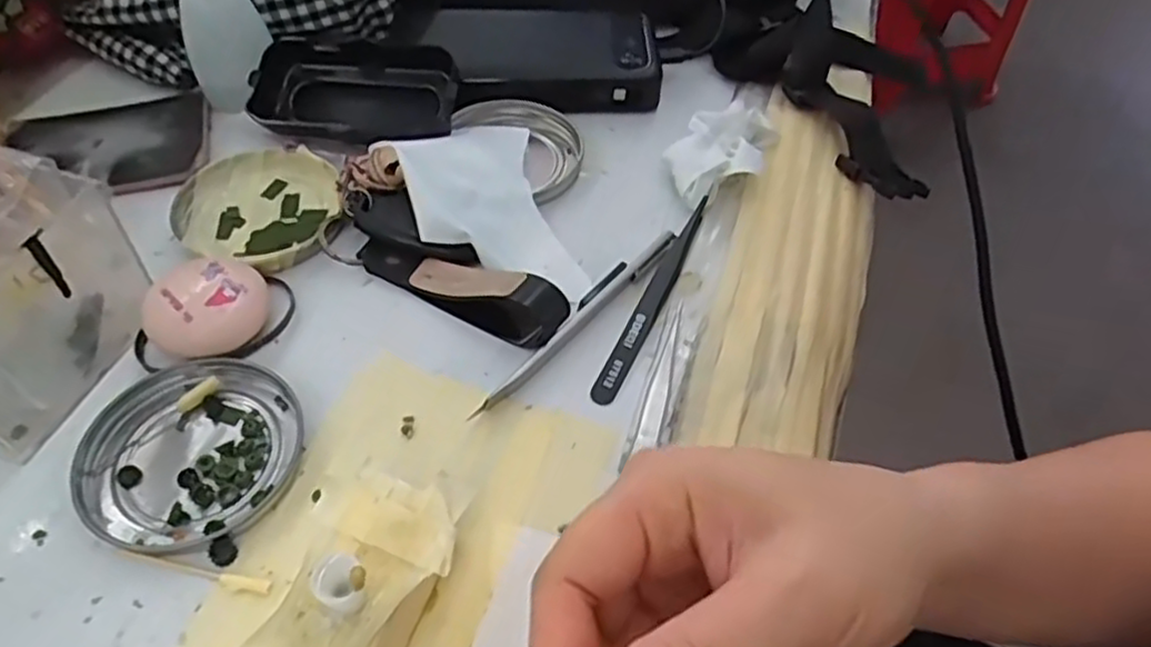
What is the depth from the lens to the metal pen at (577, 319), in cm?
32.8
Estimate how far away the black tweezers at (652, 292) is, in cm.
33.8
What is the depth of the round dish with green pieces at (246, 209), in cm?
36.6
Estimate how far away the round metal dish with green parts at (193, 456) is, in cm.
28.3
